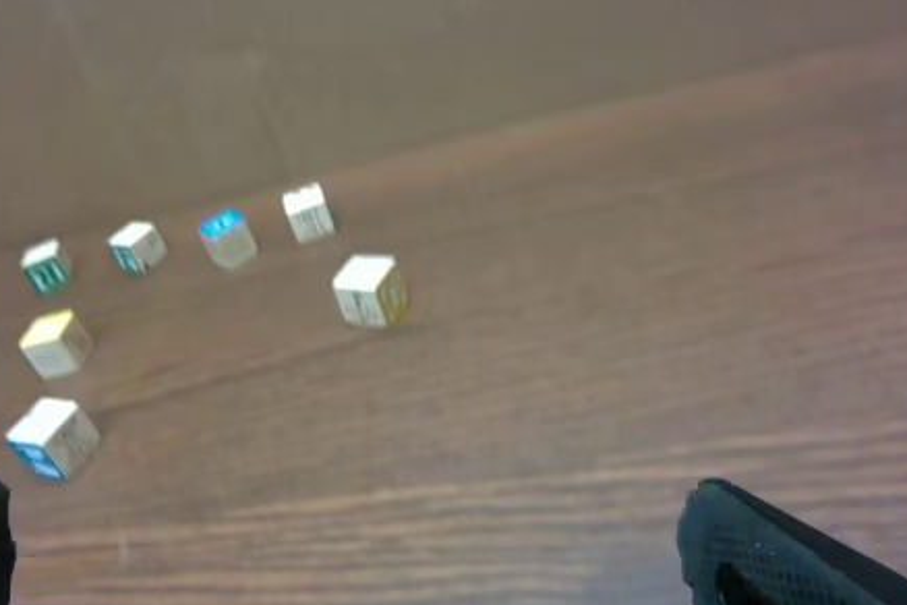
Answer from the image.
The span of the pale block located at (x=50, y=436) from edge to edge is 4.3 cm.
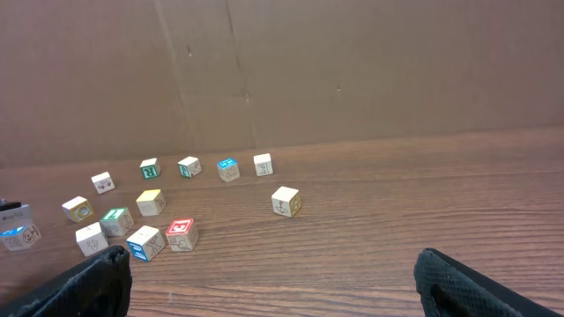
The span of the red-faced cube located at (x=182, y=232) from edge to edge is 3.8 cm.
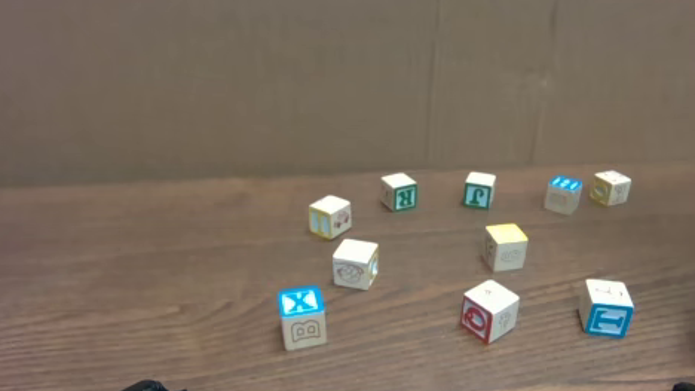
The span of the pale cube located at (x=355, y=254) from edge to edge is 3.6 cm.
